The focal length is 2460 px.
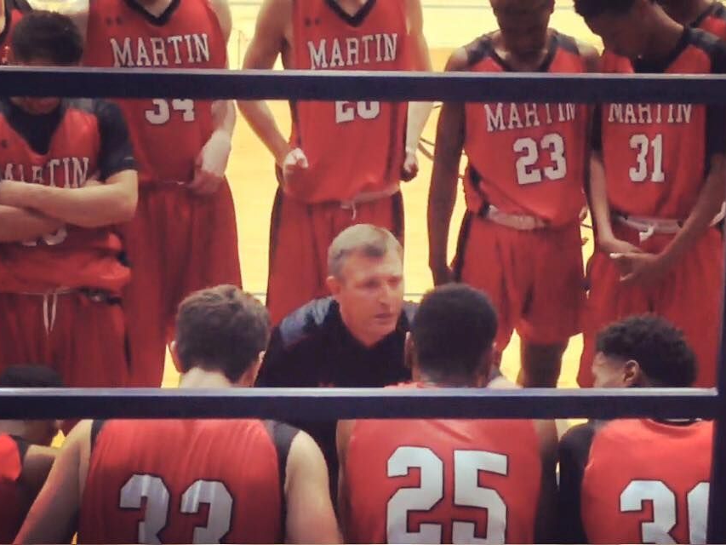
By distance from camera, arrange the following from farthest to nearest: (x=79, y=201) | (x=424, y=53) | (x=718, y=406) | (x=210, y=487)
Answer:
(x=424, y=53)
(x=79, y=201)
(x=210, y=487)
(x=718, y=406)

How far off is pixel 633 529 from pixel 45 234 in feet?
6.92

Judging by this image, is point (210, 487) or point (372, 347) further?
point (372, 347)

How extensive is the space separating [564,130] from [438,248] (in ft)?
1.61

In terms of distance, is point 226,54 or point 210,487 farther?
point 226,54

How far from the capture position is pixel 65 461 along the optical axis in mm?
4255

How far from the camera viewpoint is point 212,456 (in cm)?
427

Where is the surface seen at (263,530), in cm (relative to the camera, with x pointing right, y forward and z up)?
(-17, 423, -44)

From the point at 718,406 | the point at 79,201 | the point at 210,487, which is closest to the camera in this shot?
the point at 718,406

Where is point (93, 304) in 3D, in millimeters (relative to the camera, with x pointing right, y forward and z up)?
(-679, 6200, -80)

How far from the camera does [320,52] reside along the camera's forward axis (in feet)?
21.5

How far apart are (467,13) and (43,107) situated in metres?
13.0

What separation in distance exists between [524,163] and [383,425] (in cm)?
209

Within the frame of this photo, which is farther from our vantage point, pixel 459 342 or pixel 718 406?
pixel 459 342

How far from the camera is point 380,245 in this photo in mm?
5926

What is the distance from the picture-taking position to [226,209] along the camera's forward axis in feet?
22.3

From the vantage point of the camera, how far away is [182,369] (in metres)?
4.81

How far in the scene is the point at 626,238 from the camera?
21.0 ft

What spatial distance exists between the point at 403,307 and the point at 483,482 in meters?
1.68

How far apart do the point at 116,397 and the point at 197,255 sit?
13.2 ft

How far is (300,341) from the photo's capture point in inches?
225

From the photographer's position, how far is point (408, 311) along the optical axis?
5961mm

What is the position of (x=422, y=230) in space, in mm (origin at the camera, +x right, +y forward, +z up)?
(296, 12226, 209)
